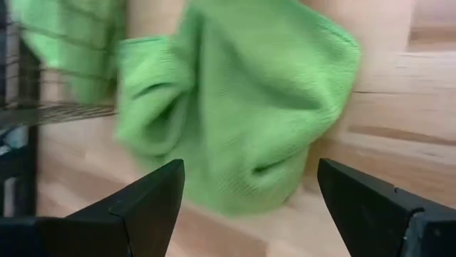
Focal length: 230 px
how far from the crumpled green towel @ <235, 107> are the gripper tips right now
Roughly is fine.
4 centimetres
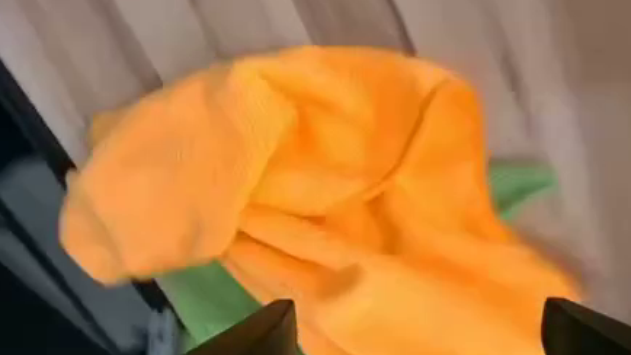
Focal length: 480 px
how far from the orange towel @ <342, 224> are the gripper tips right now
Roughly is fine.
11 centimetres
